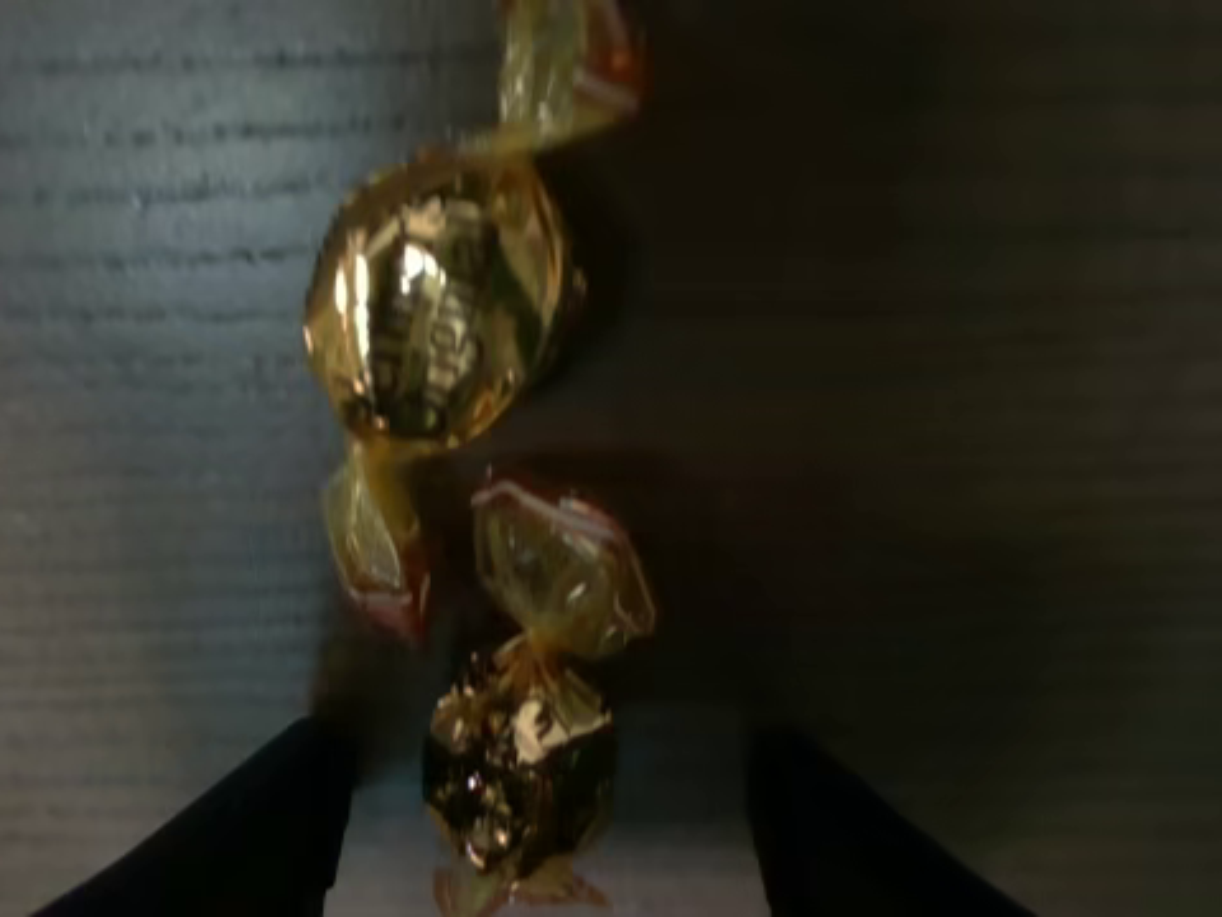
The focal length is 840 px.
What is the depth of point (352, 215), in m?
0.065
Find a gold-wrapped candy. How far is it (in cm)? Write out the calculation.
Position in the image: (518, 742)
Opposite edges: (451, 692), (611, 721)
Size in pixels = sqrt((611 - 451)^2 + (721 - 692)^2) = 163 px
Physical size ≈ 1.6 cm
Depth = focal length * physical size / size in pixels = 840 * 1.6 / 163 = 8.2 cm
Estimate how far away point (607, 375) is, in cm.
8.2
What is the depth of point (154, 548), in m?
0.088
